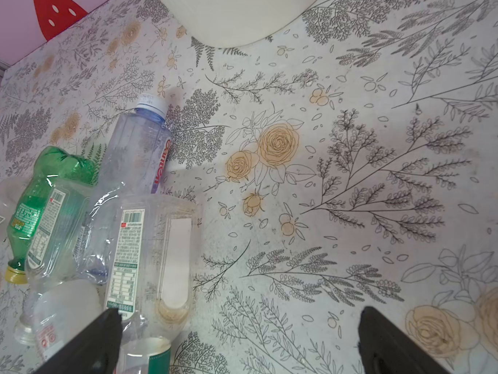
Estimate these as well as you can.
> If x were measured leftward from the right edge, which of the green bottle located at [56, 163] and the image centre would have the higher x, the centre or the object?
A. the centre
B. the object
B. the object
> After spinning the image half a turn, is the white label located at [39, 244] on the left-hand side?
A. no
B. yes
A. no
